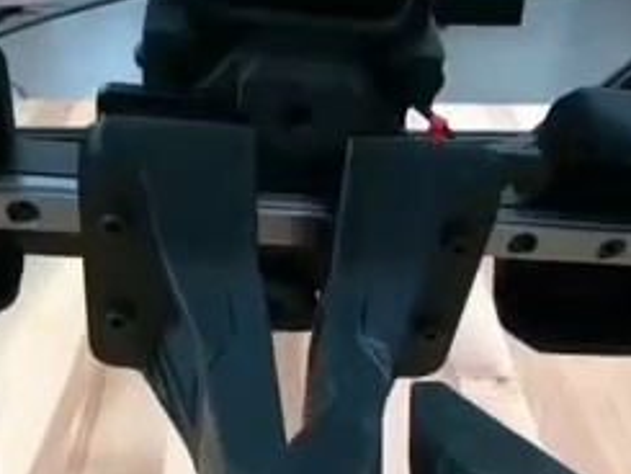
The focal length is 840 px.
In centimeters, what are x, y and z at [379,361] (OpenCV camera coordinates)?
(1.0, 2.0, 13.0)

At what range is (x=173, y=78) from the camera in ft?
0.542

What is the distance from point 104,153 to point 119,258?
21 mm

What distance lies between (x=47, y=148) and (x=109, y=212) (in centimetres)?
3.7

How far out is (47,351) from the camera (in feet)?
1.443

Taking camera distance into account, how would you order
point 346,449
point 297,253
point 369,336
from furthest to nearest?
point 297,253, point 369,336, point 346,449

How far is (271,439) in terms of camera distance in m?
0.120

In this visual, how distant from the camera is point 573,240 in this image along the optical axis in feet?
0.562

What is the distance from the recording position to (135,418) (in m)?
0.396

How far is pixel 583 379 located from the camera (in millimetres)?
428

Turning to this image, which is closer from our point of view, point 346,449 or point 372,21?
point 346,449

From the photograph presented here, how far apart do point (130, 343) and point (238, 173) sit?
45 mm

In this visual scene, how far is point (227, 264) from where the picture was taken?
137 millimetres

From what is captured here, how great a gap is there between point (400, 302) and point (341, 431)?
5.3cm

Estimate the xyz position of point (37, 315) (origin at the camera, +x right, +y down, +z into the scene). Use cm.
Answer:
(-15.6, 4.4, 46.8)

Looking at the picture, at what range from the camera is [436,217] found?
0.477 ft

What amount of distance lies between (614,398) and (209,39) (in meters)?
0.327

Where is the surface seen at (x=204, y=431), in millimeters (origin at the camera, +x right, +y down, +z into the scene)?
(-17, 30, 128)

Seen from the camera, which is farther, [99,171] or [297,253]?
[297,253]

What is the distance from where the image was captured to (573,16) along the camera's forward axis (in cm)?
376.6

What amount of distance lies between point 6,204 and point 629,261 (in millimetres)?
126

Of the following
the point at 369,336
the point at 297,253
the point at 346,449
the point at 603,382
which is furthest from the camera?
the point at 603,382

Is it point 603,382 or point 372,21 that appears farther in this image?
point 603,382
